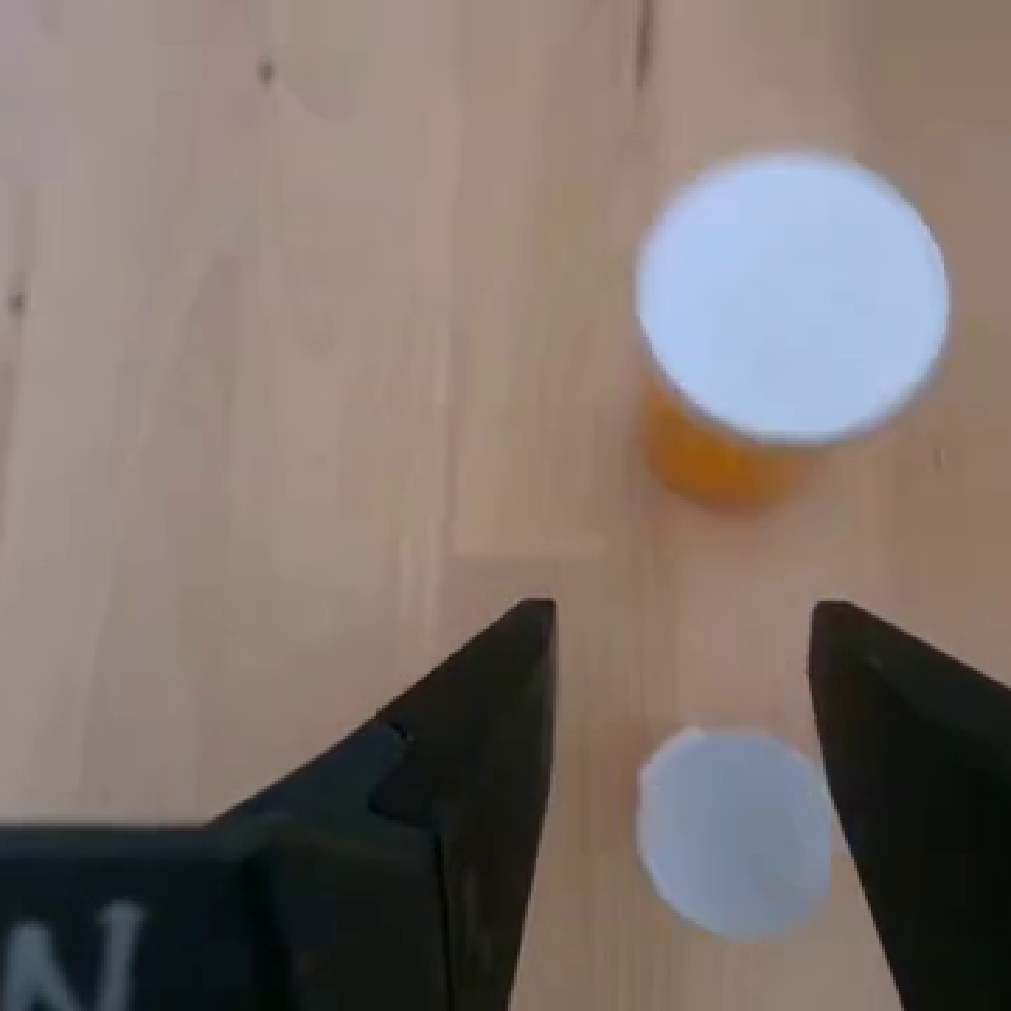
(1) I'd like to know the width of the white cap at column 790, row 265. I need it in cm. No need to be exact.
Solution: 4 centimetres
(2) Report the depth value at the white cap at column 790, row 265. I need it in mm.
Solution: 130 millimetres
